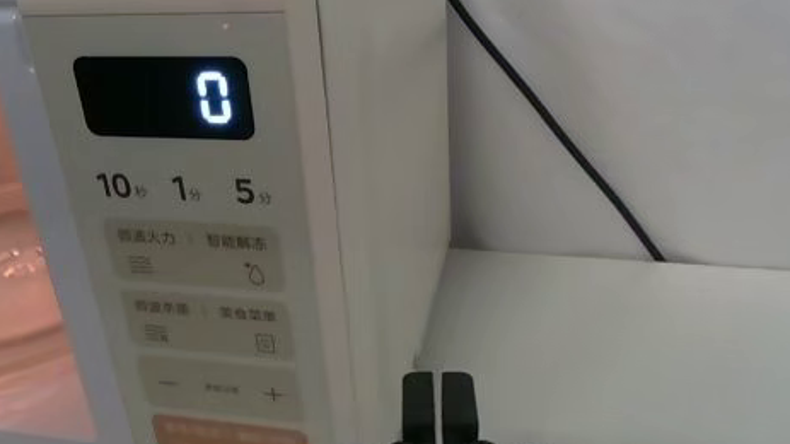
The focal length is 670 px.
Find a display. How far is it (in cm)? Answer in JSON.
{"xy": [144, 96], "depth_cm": 18.7}
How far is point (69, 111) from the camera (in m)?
0.193
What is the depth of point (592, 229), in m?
0.502
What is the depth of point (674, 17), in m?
0.421
